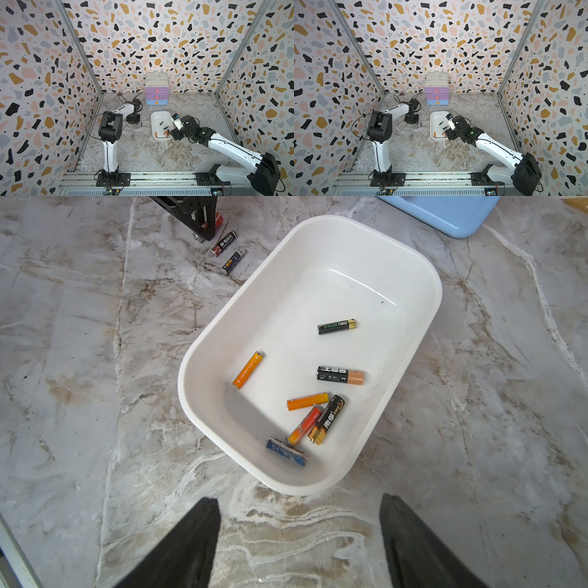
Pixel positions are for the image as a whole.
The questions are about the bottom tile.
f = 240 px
three-part gripper move to the storage box at (334, 268): right: 1.6 inches, up: 2.3 inches and forward: 10.6 inches
